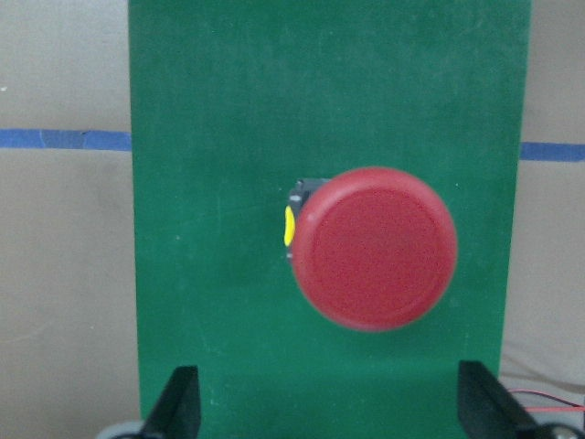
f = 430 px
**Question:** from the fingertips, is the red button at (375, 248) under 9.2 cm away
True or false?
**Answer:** true

